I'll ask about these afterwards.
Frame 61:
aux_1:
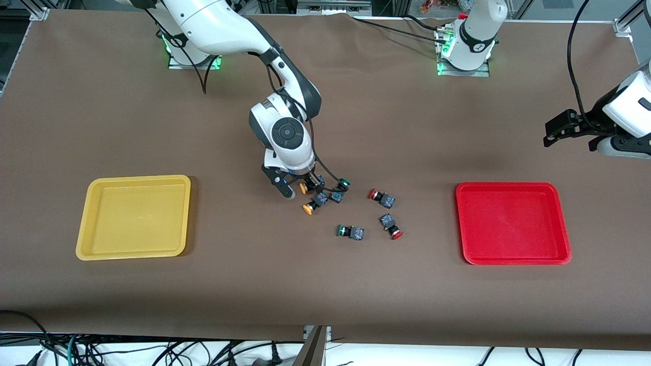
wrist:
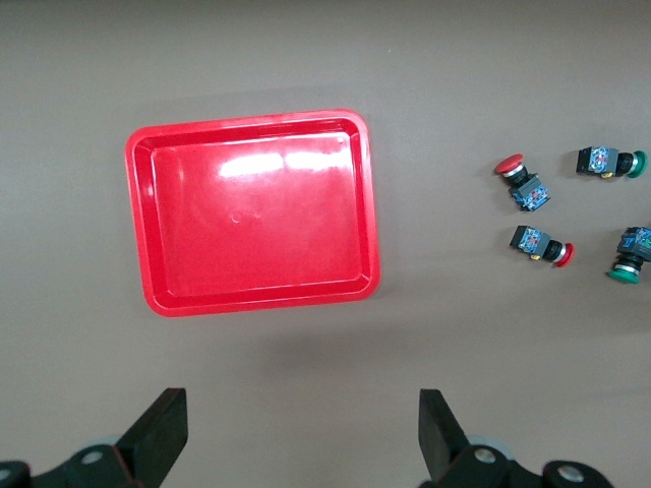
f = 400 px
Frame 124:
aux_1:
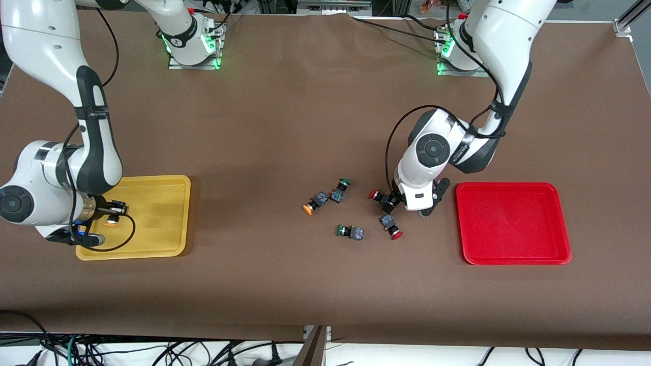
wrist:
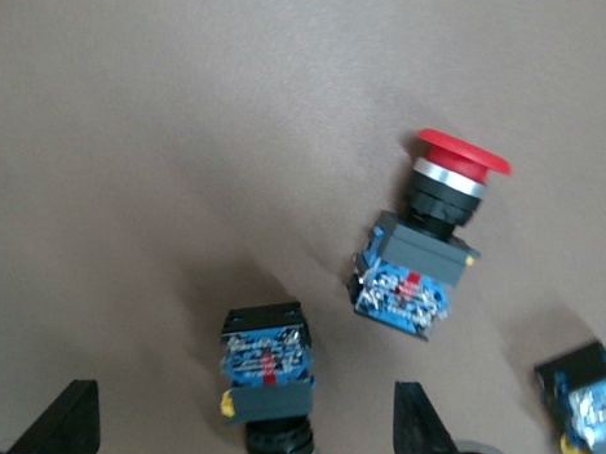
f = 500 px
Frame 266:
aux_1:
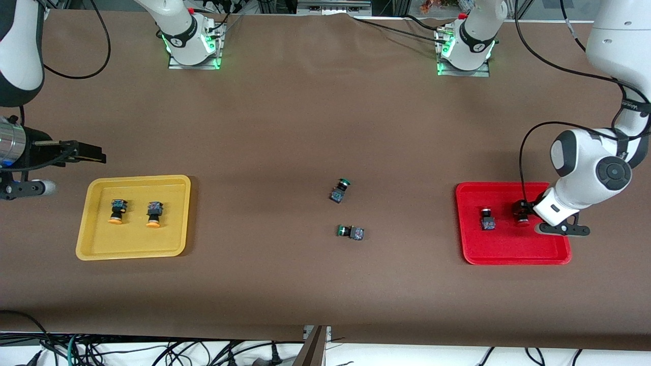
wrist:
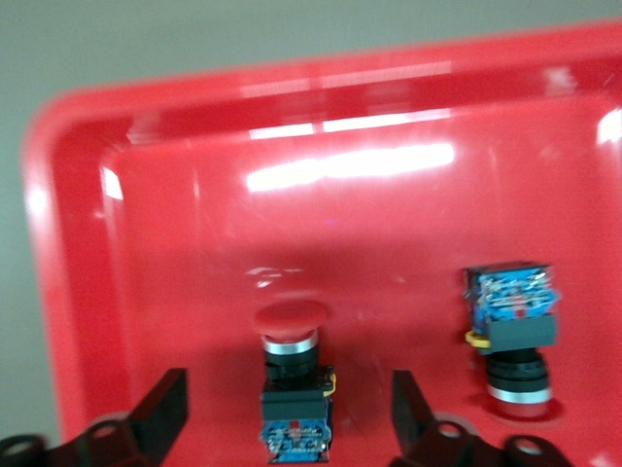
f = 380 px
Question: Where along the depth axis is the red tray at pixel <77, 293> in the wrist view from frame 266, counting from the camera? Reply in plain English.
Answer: Roughly 0.198 m.

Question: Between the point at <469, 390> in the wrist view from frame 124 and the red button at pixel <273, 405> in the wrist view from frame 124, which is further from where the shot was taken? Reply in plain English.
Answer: It's the point at <469, 390> in the wrist view from frame 124.

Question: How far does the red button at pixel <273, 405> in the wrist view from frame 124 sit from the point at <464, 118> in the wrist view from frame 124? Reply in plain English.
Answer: About 0.143 m apart.

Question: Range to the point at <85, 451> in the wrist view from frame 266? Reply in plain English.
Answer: It's roughly 0.098 m from the lens.

